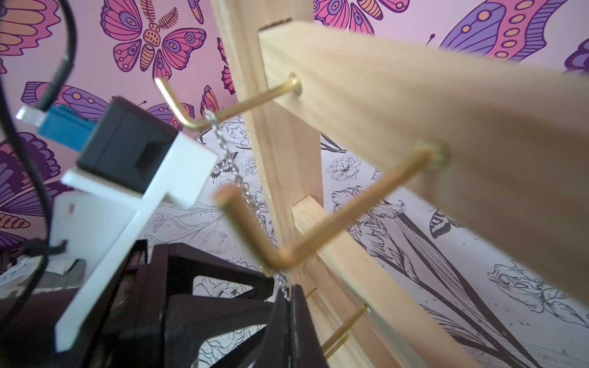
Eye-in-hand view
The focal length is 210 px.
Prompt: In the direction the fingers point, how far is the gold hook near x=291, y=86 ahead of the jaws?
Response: I'd say 0.024 meters.

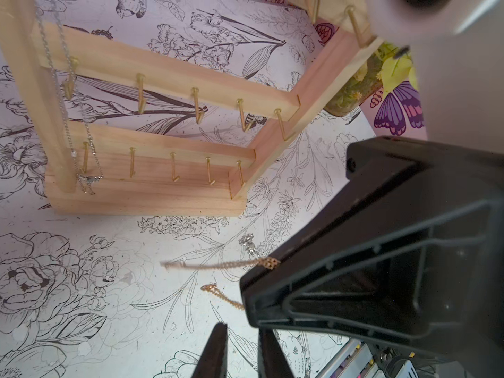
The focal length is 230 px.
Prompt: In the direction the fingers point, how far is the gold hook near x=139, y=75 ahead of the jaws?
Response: I'd say 0.122 meters.

